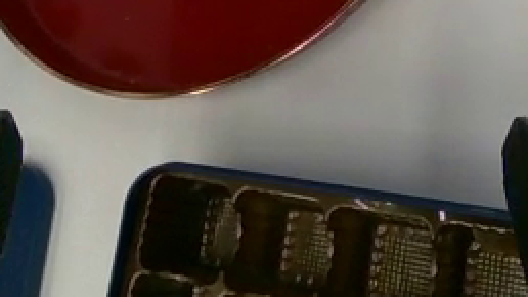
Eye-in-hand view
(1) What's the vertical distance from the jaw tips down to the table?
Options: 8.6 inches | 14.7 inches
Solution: 8.6 inches
